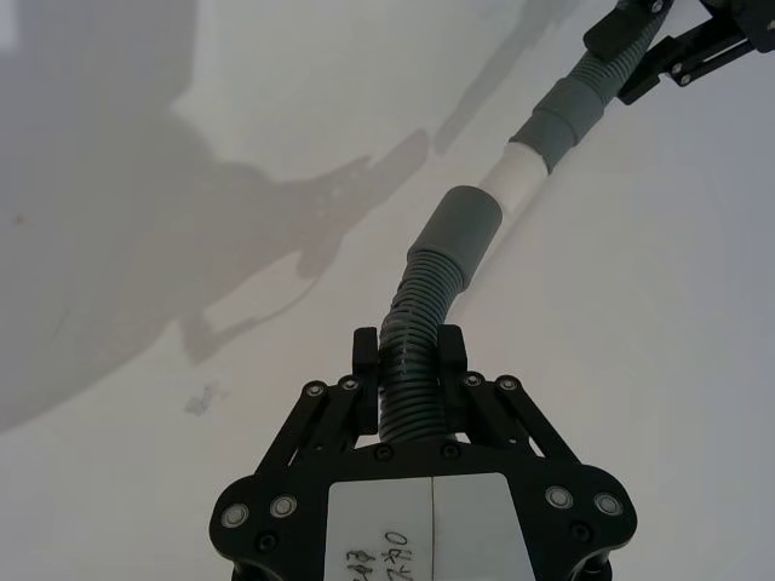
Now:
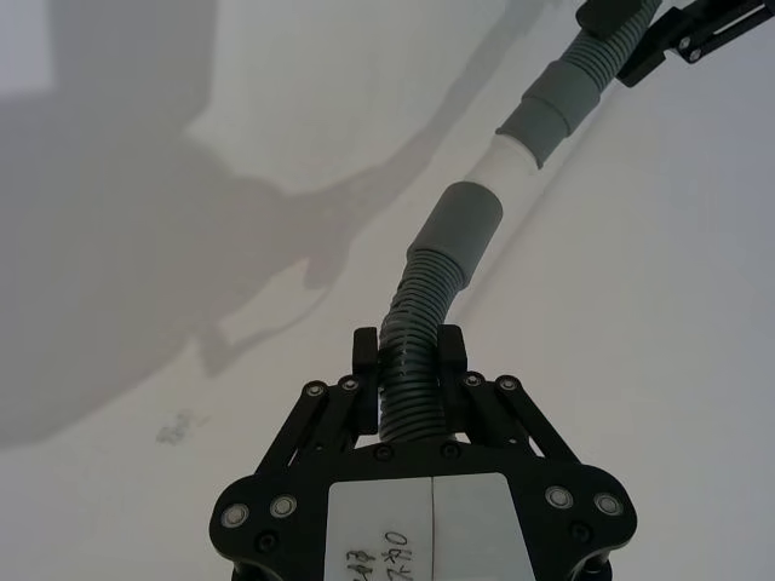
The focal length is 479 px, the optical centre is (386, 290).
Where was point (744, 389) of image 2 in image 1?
[722, 398]
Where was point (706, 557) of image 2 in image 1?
[682, 553]
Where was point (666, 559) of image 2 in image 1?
[645, 555]
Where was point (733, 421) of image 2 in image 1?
[711, 428]
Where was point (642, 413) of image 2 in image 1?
[628, 417]
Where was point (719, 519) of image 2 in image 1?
[695, 519]
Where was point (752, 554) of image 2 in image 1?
[723, 552]
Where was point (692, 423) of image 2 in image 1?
[673, 428]
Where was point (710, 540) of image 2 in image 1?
[686, 538]
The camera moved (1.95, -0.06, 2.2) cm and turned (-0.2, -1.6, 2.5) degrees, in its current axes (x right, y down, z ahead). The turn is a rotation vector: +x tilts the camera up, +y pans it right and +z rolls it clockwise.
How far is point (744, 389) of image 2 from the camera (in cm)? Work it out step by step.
Same point in image 1: (722, 398)
Lens distortion: small
Corrected for the turn = (722, 398) rotated by (0.2, 1.6, -2.5) degrees = (747, 383)
Parallax in y = 383 - 389 = -6 px, too small to triangulate
Depth by eye ~ 43.2 cm
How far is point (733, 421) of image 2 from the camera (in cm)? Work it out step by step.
Same point in image 1: (711, 428)
Lens distortion: small
Corrected for the turn = (711, 428) rotated by (0.2, 1.6, -2.5) degrees = (736, 414)
Parallax in y = 414 - 421 = -7 px, too small to triangulate
Depth by eye ~ 42.5 cm
